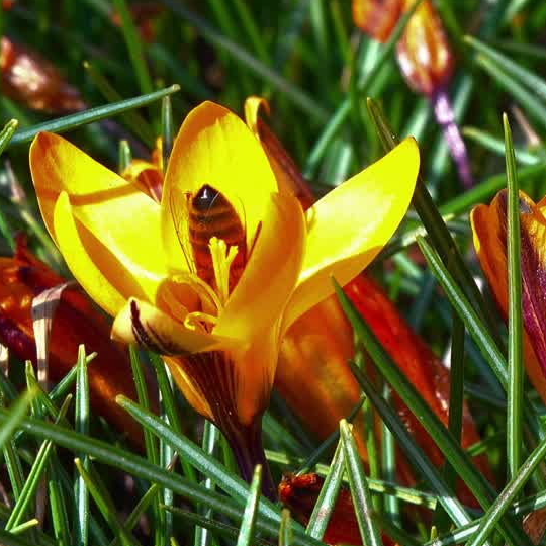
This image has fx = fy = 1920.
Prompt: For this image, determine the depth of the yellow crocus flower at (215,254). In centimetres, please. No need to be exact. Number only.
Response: 22

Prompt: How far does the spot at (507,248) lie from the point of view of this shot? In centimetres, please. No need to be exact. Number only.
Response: 22

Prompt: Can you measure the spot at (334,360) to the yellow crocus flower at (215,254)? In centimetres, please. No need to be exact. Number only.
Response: 4

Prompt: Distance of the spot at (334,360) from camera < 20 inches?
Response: Yes

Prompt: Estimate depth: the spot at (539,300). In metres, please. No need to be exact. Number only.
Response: 0.22

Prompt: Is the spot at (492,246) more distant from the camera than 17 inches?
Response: No

